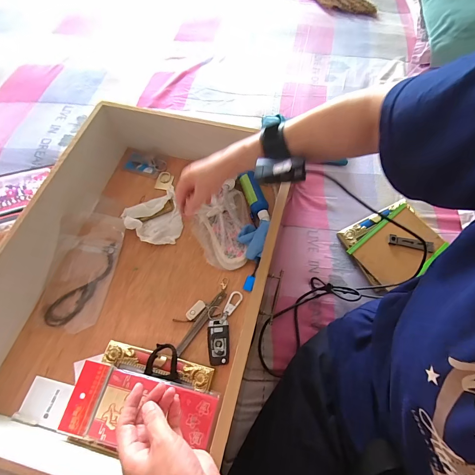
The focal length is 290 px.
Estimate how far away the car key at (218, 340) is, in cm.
47.7
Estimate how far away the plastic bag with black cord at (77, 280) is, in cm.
53.1
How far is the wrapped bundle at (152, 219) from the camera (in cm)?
56.4
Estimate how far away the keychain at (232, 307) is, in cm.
50.7
